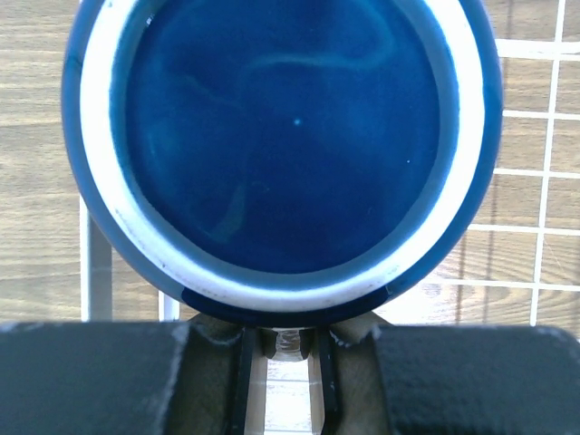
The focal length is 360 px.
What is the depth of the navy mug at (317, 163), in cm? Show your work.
Actual size ≈ 9.4 cm
Opposite edges: (71, 163), (494, 163)
Apparent size = 494 - 71 = 423 px
Distance = focal length · actual size / apparent size = 360 · 9.4 / 423 = 8.0 cm
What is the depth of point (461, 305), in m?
0.203
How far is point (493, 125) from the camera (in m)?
0.077
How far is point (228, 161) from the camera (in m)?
0.080
